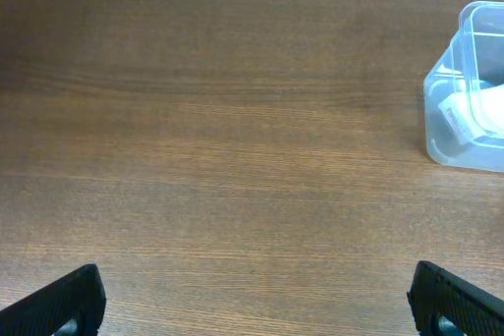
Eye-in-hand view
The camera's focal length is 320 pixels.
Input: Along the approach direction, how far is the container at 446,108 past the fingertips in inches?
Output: 9.3
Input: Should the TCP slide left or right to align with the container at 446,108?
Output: right
